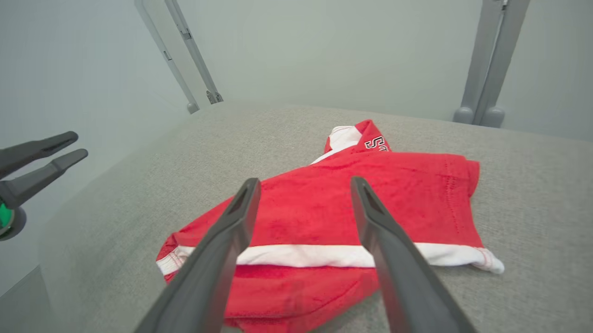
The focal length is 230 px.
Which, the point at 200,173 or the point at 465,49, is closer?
the point at 200,173

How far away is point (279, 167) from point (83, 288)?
0.25 metres

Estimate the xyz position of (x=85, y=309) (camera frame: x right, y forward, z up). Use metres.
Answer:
(-0.211, 0.215, -0.144)

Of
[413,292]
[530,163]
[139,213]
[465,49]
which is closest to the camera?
[413,292]

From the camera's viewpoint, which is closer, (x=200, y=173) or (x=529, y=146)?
(x=529, y=146)

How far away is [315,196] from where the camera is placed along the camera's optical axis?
0.20m

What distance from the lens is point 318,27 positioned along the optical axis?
55.9cm

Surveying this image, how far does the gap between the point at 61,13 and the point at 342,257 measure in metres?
0.83

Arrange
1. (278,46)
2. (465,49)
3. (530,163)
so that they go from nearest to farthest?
(530,163)
(465,49)
(278,46)

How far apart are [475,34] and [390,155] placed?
16.51 inches

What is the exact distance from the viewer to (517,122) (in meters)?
0.48

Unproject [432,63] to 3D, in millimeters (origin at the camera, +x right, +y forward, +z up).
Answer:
(296, 496, 224)

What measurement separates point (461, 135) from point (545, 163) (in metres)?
0.08

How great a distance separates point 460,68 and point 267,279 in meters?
0.56

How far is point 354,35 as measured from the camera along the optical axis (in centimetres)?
53.5

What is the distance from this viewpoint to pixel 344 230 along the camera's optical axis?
0.560 feet

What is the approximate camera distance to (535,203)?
0.19 metres

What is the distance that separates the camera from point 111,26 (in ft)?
2.03

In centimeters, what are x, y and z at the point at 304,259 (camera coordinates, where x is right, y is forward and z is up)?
(0.6, 16.6, -6.8)

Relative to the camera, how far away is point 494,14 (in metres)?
0.40

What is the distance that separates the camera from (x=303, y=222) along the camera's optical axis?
7.09 inches

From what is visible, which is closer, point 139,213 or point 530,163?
point 530,163

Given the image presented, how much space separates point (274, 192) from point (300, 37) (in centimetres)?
52.8
